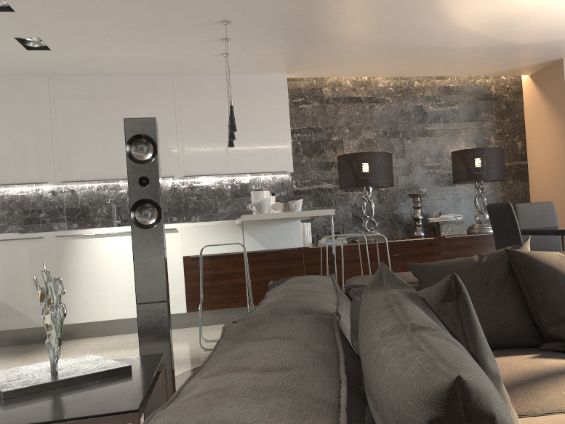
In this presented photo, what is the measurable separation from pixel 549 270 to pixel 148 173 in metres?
1.37

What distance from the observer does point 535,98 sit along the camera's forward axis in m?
7.11

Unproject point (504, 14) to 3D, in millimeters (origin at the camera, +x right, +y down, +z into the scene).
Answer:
(1790, -1605, 4999)

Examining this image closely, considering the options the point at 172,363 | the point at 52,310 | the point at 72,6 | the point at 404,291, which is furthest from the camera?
the point at 72,6

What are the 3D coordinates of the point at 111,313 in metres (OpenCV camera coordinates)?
(-1.55, 0.94, 6.23)

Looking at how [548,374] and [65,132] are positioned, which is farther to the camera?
[65,132]

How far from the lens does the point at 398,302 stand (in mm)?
991

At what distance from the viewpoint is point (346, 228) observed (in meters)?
7.17

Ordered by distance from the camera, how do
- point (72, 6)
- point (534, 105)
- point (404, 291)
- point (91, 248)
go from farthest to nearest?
point (534, 105), point (91, 248), point (72, 6), point (404, 291)

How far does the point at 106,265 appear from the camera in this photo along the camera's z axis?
6.24 meters

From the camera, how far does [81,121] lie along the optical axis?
6.61 metres

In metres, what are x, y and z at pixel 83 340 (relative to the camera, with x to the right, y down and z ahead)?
(-1.77, 1.16, 6.11)

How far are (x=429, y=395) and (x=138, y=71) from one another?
20.5ft

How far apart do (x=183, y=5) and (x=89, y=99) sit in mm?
2287

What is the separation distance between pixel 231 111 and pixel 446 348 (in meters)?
4.38

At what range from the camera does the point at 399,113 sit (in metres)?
7.27

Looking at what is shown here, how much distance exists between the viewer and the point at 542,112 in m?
6.96

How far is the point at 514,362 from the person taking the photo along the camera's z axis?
1.83 metres

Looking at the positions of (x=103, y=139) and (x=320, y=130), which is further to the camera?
(x=320, y=130)

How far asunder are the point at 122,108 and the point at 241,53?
1.43 meters

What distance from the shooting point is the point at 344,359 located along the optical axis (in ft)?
3.59

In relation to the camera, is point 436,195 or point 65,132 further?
point 436,195

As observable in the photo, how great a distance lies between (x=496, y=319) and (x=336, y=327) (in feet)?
3.12
